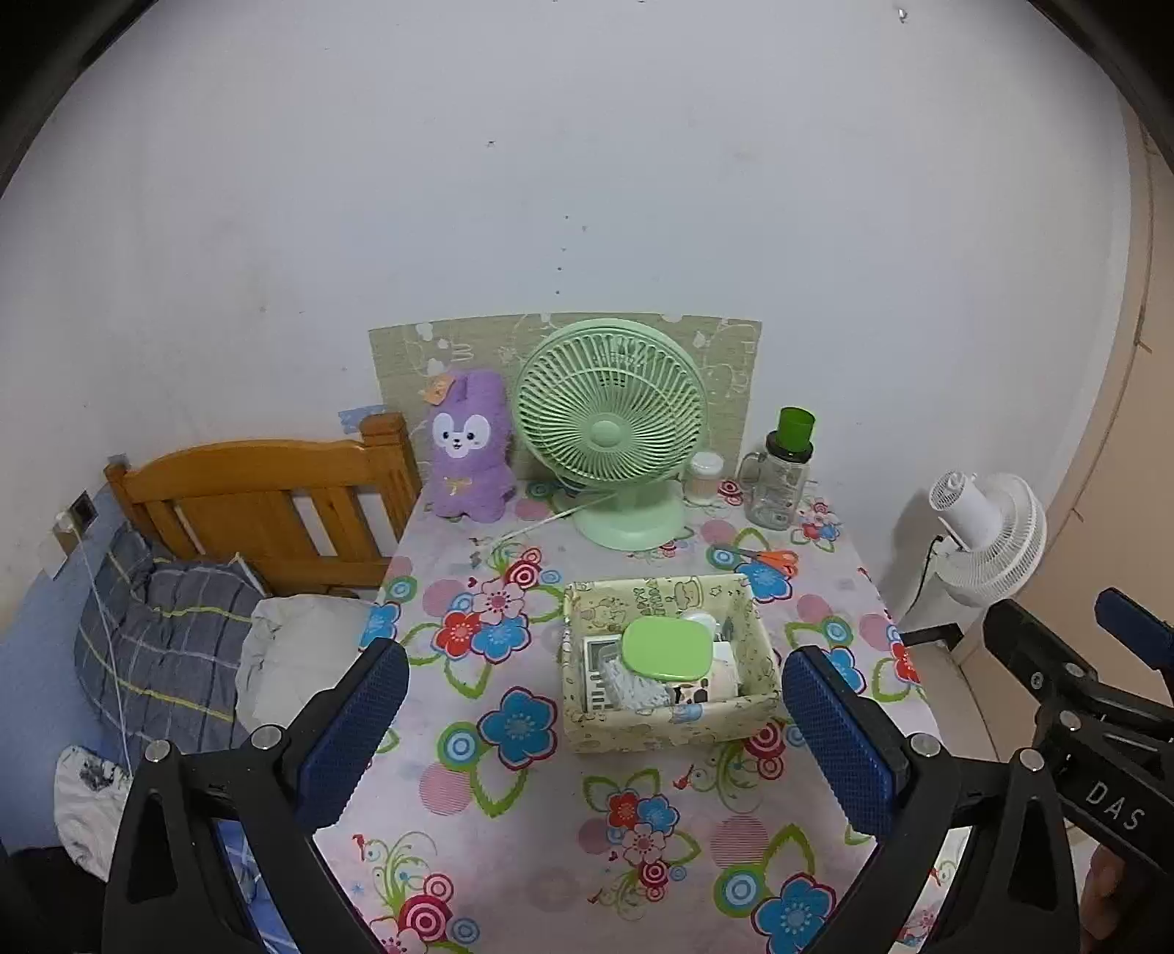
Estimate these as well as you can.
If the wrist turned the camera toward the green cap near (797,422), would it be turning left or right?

right

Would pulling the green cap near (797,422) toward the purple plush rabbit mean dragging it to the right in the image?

no

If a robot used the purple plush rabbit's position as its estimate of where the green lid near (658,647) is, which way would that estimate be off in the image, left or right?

left

